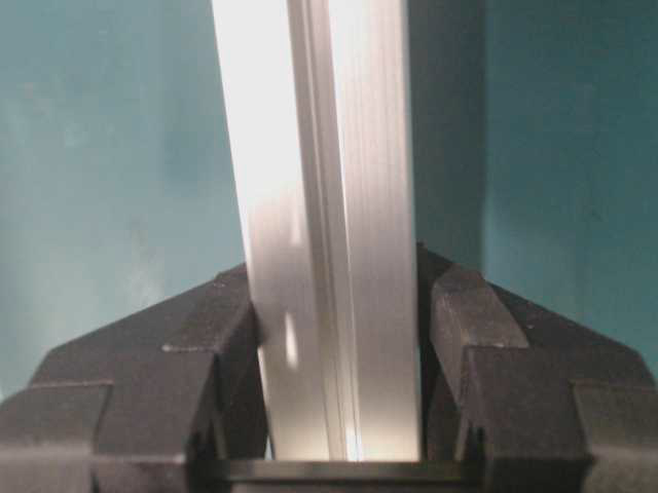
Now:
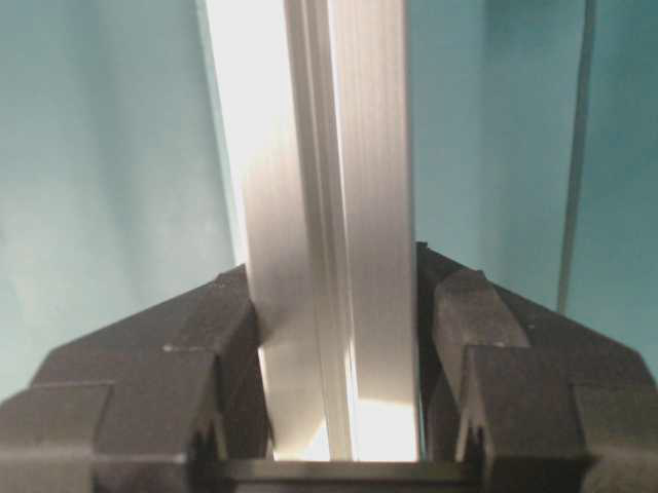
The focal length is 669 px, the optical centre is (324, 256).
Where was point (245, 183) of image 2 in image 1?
moved
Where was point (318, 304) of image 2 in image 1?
moved
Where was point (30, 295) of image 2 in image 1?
out of view
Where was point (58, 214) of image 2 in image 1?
out of view
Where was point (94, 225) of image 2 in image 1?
out of view
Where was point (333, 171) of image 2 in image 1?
moved
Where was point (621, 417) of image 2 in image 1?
on the gripper
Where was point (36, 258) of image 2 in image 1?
out of view
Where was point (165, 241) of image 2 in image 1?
out of view
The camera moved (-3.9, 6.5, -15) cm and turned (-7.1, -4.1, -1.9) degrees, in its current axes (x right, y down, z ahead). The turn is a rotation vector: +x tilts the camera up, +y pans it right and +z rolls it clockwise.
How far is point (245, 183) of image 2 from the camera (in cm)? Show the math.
In image 1: it moved, so can't triangulate
Depth by eye ≈ 11.4 cm
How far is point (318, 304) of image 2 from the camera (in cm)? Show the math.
In image 1: it moved, so can't triangulate
Depth by eye ≈ 12.3 cm
